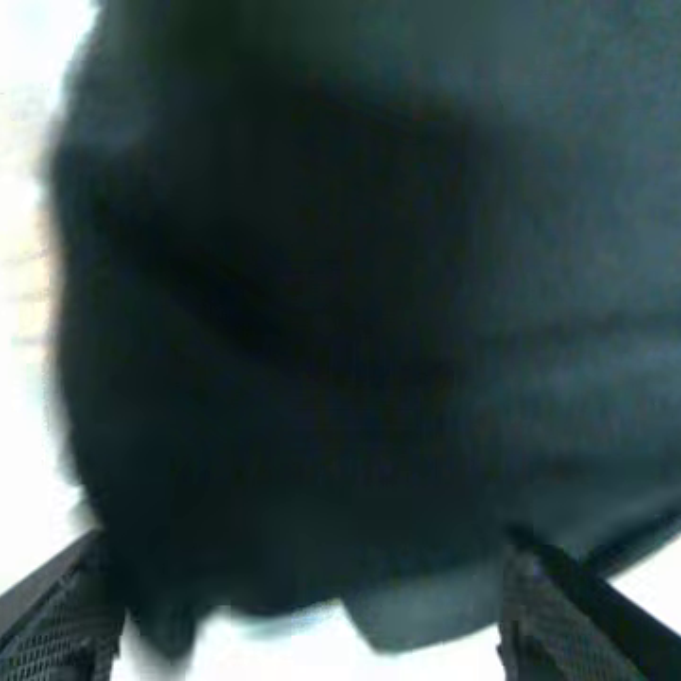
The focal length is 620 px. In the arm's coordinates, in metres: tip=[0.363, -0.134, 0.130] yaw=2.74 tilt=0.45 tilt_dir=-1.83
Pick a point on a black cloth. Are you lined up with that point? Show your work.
Black cloth: pixel (443, 284)
Spot straight below the gripper: (318, 429)
Offset right in the image ≈ 0.044 m
Offset up in the image ≈ 0.053 m
Image right, in the arm's axes = (cos(yaw), sin(yaw)) = (cos(2.74), sin(2.74)) = (-0.920, 0.391)
Image up, in the arm's axes = (-sin(yaw), cos(yaw)) = (-0.391, -0.920)
Move = offset right × image right + offset up × image up = 0.044 × (-0.920, 0.391) + 0.053 × (-0.391, -0.920) = (-0.061, -0.032) m
Target = tip + move = (0.363, -0.134) + (-0.061, -0.032) = (0.302, -0.166) m
Length of the move = √((-0.061)² + (-0.032)²) = 0.069 m
Lined up (within 0.02 m)? 0.069 ≥ 0.02, so no
